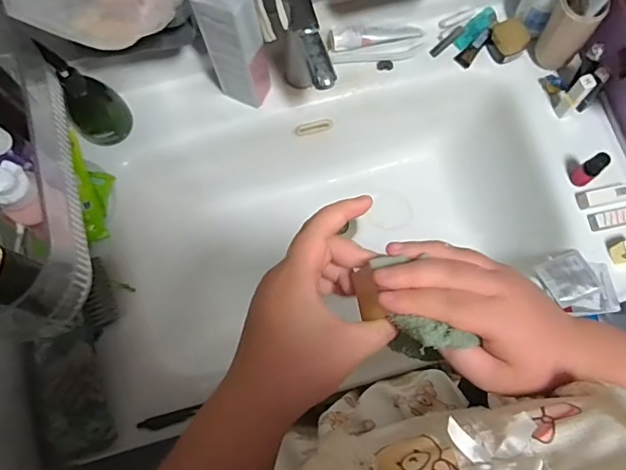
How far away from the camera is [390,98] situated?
0.72m

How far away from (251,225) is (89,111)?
315mm

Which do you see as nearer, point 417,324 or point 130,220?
point 417,324

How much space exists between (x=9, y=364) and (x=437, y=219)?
61.4 cm

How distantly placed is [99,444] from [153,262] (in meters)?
0.30

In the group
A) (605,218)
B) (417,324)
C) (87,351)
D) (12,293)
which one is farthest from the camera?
(605,218)

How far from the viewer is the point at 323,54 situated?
1.847 feet

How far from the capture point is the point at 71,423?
53.0 cm

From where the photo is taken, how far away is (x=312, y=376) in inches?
10.45

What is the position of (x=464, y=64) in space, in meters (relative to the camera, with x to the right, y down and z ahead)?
(0.223, -0.248, 0.704)

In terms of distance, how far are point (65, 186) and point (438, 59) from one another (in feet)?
1.71

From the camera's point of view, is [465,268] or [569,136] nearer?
[465,268]

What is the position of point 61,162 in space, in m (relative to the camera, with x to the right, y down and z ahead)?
(-0.231, -0.065, 0.464)

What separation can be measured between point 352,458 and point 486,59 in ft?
2.12

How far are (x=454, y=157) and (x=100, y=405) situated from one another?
604 millimetres

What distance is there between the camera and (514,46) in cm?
67.3

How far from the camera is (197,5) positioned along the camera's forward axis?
551mm

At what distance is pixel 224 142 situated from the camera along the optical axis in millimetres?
806

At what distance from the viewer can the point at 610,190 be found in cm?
61.9

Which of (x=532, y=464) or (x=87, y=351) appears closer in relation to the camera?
(x=532, y=464)

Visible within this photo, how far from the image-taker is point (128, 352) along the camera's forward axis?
1.937 feet

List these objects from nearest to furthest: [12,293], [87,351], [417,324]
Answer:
[417,324] < [12,293] < [87,351]

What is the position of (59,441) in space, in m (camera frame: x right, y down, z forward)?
(-0.276, 0.227, 0.525)
